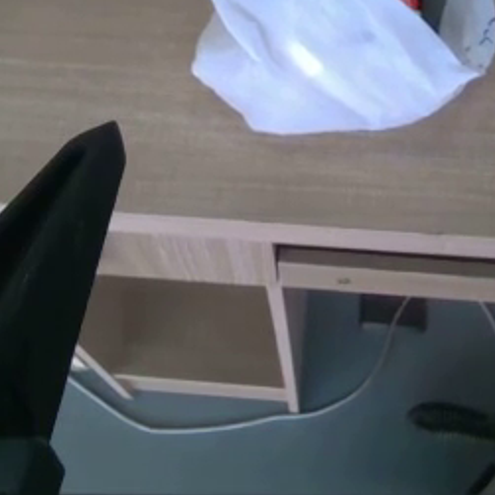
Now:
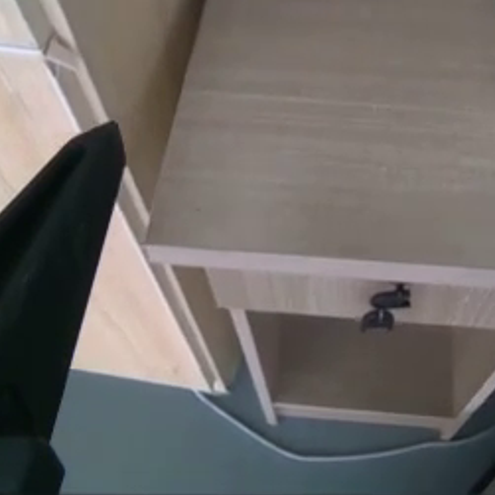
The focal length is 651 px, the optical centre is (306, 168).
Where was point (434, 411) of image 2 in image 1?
[268, 381]
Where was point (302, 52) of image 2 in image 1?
[21, 18]
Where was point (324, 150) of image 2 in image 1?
[11, 107]
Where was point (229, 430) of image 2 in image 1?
[87, 403]
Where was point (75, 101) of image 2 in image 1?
out of view
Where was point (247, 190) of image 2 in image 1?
out of view
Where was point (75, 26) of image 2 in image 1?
out of view
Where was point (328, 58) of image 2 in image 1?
[43, 23]
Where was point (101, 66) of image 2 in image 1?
out of view
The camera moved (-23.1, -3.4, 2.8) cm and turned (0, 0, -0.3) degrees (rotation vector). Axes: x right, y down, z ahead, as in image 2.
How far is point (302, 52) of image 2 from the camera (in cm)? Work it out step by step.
Same point in image 1: (21, 18)
Lens distortion: small
Without the rotation = (21, 18) rotated by (0, 0, 0.3) degrees = (22, 17)
Shift in x = 22 - 302 = -280 px
Pixels from centre = 22 - 306 = -284 px
Depth = (focal length * move right - pixels from centre * move ahead) / shift = (651 * (-23.1) - (-284) * 2.8) / (-280) = (-15038.1 - (-795.2)) / (-280) = -14242.9 / (-280) = 50.9 cm
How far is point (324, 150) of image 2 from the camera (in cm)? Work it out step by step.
Same point in image 1: (11, 107)
Lens distortion: small
Without the rotation = (11, 107) rotated by (0, 0, 0.3) degrees = (11, 105)
Shift in x = 11 - 324 = -313 px
Pixels from centre = 11 - 306 = -295 px
Depth = (focal length * move right - pixels from centre * move ahead) / shift = (651 * (-23.1) - (-295) * 2.8) / (-313) = (-15038.1 - (-826)) / (-313) = -14212.1 / (-313) = 45.4 cm
